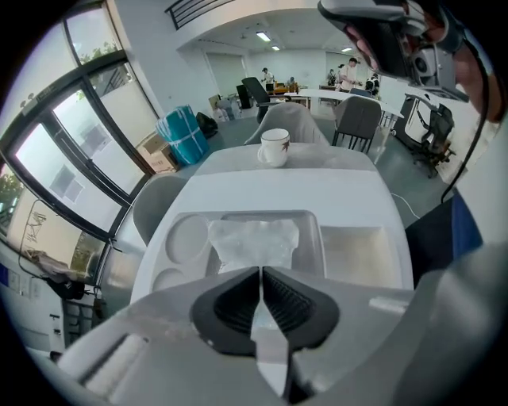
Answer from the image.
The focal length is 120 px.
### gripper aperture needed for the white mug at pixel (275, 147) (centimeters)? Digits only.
7

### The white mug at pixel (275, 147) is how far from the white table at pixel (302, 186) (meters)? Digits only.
0.12

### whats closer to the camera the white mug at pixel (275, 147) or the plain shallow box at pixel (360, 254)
plain shallow box

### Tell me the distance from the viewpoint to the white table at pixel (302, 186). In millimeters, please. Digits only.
276

